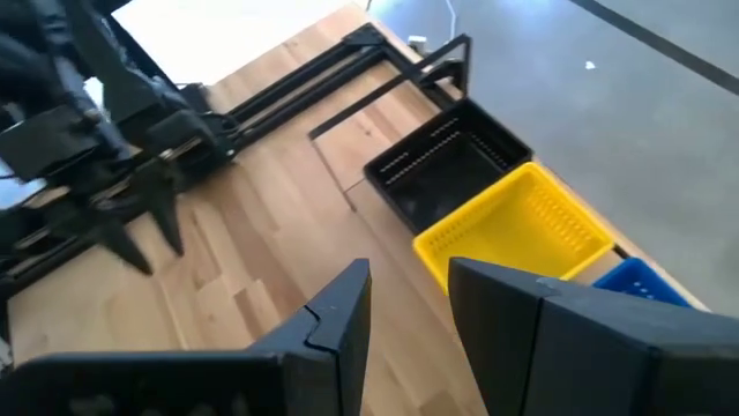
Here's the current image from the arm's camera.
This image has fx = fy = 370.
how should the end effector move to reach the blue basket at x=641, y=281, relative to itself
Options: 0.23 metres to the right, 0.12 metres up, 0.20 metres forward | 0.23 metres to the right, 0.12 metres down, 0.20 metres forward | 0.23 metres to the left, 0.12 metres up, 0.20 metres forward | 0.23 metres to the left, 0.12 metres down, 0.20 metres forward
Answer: 0.23 metres to the right, 0.12 metres down, 0.20 metres forward
